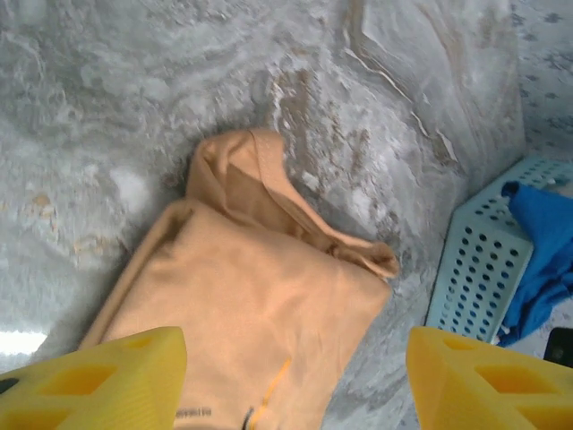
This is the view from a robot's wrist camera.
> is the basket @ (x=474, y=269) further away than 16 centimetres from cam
Yep
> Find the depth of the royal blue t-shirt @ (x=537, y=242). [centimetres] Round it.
The royal blue t-shirt @ (x=537, y=242) sits about 31 centimetres away.
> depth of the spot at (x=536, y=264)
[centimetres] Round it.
33 centimetres or so.
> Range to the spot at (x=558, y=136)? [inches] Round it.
Roughly 17 inches.
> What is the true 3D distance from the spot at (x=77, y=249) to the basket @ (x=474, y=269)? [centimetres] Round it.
Roughly 38 centimetres.
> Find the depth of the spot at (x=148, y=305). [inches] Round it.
I'd say 6 inches.
